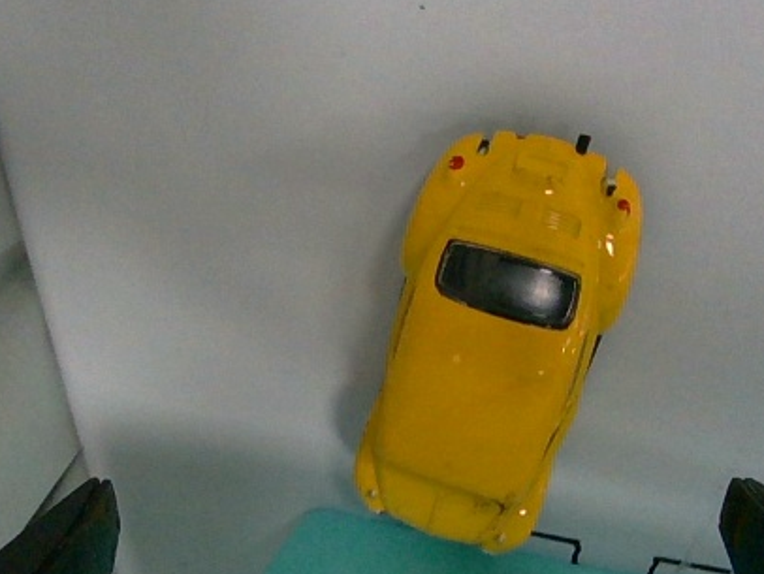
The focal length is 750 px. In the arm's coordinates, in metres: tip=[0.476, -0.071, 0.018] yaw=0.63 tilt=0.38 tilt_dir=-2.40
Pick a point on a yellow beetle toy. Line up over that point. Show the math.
Yellow beetle toy: at (501, 345)
Where the gripper would land: (484, 311)
Offset right in the picture ≈ 0.004 m
Offset up in the picture ≈ -0.006 m
Picture right, in the arm's axes = (cos(yaw), sin(yaw)) = (cos(0.63), sin(0.63)) = (0.808, 0.589)
Picture up, in the arm's axes = (-sin(yaw), cos(yaw)) = (-0.589, 0.808)
Move = offset right × picture right + offset up × picture up = 0.004 × (0.808, 0.589) + (-0.006) × (-0.589, 0.808) = (0.007, -0.002) m
New position = tip + move = (0.476, -0.071) + (0.007, -0.002) = (0.483, -0.073) m
Length of the move = √(0.007² + (-0.002)²) = 0.007 m
Lined up already (within 0.02 m)? 0.007 < 0.02, so yes
